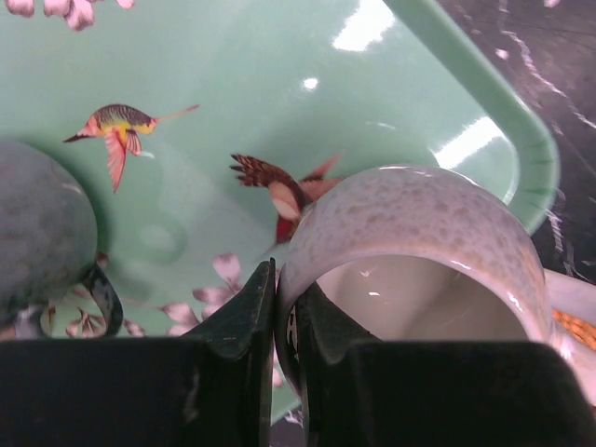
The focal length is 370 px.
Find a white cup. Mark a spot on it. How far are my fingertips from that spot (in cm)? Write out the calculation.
Where the fingertips would meet: at (286, 272), depth ≈ 14.9 cm
White cup: at (416, 251), depth ≈ 9.4 cm
Forward = object depth - fingertip depth = 9.4 - 14.9 = -5.5 cm
Right of the fingertips ≈ 3.4 cm
Down from the fingertips ≈ -1.2 cm
Distance = √(forward² + right² + down²) = √((-5.5)² + 3.4² + (-1.2)²) = 6.6 cm
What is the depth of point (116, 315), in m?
0.203
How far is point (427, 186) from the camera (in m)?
0.114
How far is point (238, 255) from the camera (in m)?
0.226
